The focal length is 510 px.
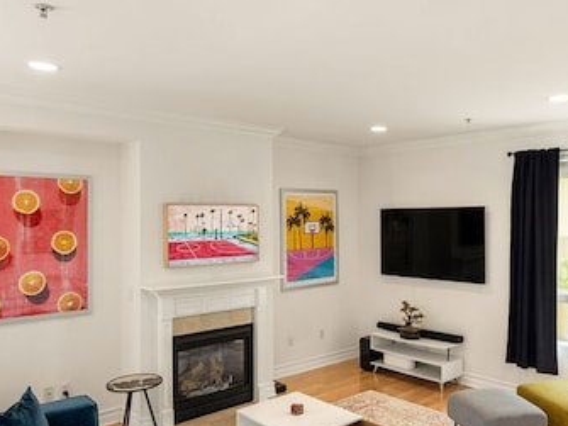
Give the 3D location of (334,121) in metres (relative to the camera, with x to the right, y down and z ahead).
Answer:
(0.47, -0.82, 4.61)

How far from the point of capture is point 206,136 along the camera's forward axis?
15.5 feet

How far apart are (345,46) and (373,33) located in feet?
0.76

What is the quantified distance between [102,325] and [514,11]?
3.91 m

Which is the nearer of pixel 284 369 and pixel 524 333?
pixel 524 333

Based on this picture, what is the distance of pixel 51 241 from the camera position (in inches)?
168

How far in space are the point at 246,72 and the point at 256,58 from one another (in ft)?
0.90

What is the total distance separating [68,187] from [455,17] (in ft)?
11.0

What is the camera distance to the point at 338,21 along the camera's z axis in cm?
229

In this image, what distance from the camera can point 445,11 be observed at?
2.13m

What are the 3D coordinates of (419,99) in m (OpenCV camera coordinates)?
(1.00, -0.83, 3.71)

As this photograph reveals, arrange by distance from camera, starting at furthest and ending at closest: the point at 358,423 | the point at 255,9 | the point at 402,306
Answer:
the point at 402,306 → the point at 358,423 → the point at 255,9

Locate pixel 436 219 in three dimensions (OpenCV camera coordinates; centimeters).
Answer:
(167, 7, 543)

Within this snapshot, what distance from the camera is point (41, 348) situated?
13.9ft

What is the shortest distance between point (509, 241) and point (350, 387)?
7.16 ft

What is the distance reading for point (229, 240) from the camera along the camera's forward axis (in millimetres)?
4817

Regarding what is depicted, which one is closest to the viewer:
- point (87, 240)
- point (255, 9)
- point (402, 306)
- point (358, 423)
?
point (255, 9)

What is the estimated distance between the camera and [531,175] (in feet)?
14.9

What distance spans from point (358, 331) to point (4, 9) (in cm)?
520

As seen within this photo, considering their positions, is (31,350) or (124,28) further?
(31,350)

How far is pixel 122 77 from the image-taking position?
3.32 metres

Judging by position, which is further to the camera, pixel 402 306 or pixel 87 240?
pixel 402 306

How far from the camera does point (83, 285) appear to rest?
4.43m
